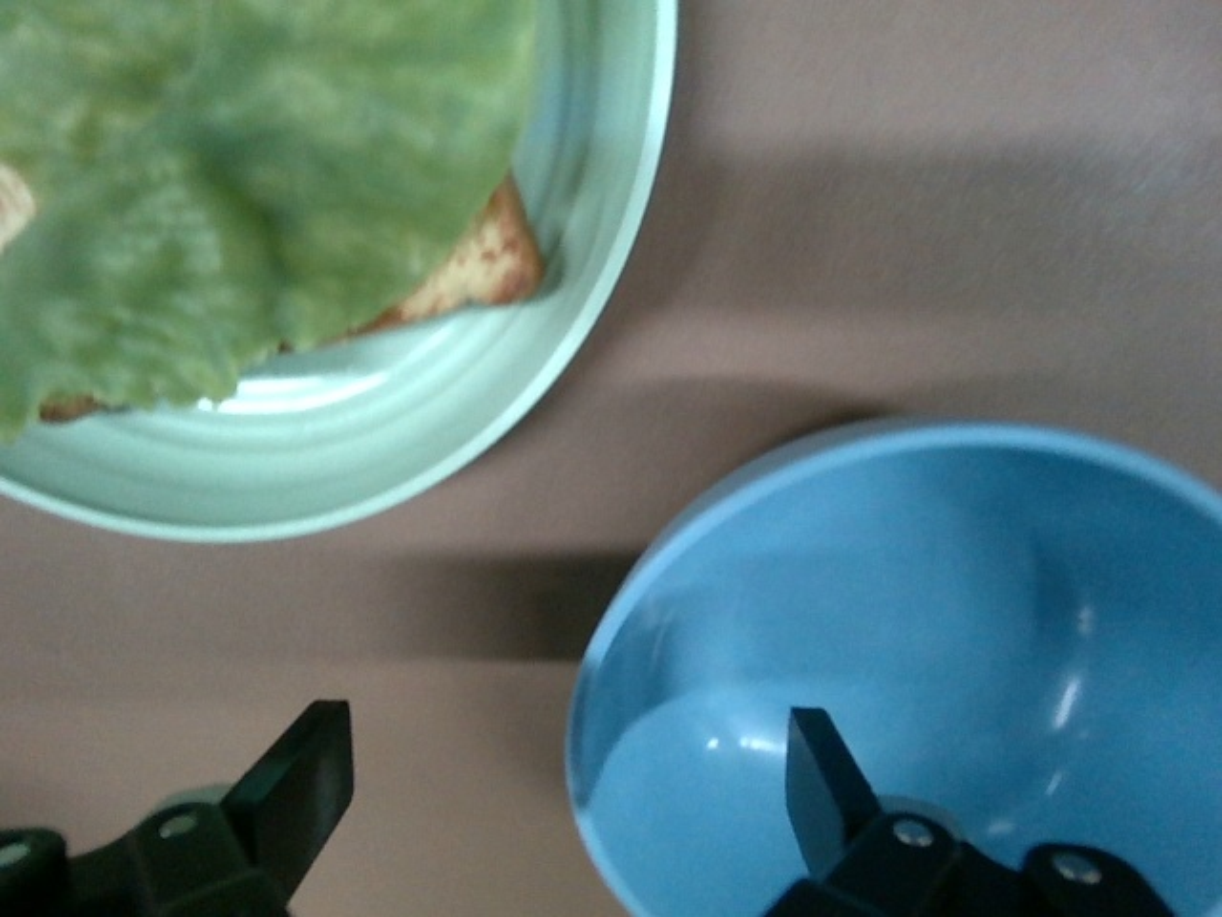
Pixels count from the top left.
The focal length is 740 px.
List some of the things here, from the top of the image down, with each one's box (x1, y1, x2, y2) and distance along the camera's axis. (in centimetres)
1. light green plate: [0, 0, 678, 543]; 17.1 cm
2. green lettuce leaf: [0, 0, 535, 439]; 12.3 cm
3. bread slice: [0, 164, 544, 422]; 13.9 cm
4. blue bowl: [567, 424, 1222, 917]; 17.7 cm

